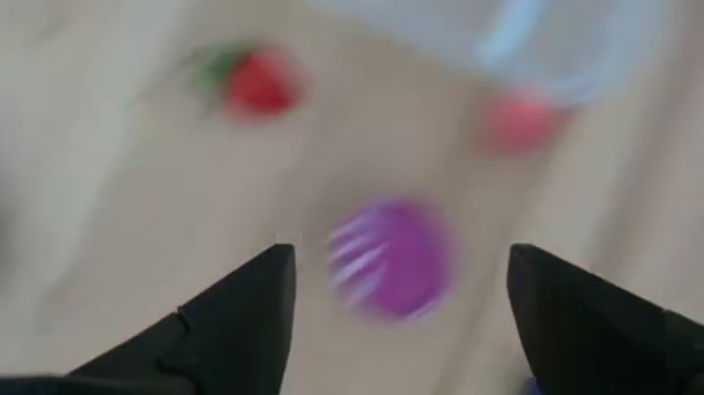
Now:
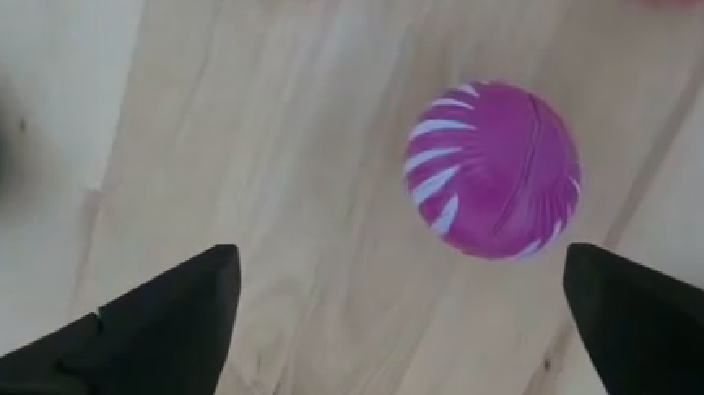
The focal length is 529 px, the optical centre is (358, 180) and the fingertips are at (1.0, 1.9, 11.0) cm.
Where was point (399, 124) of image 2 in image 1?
[326, 223]
